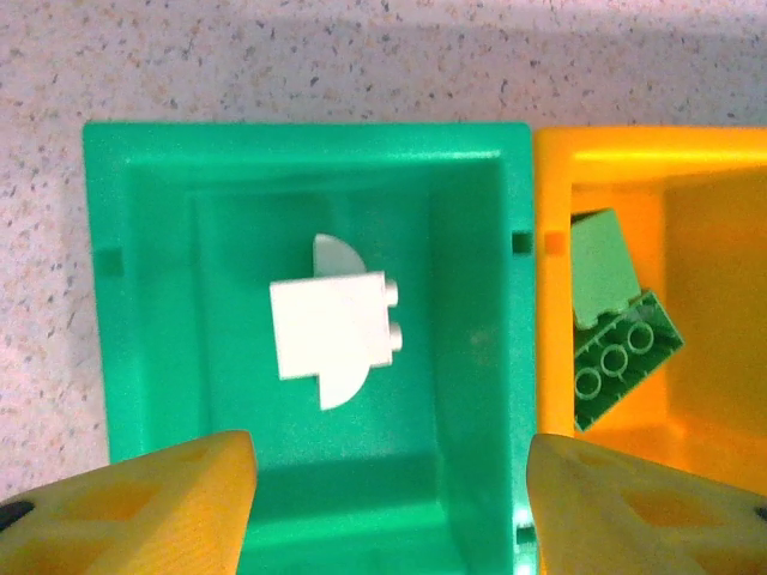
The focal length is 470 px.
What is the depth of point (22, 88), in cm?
18.0
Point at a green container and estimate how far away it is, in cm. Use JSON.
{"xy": [400, 479], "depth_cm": 21.5}
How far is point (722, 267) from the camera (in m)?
0.206
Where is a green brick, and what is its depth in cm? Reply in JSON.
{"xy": [627, 346], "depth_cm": 20.5}
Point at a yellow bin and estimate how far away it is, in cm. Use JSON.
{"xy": [686, 188], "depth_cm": 21.6}
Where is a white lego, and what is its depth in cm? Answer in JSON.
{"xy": [333, 332], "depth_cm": 15.8}
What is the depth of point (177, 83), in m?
0.190
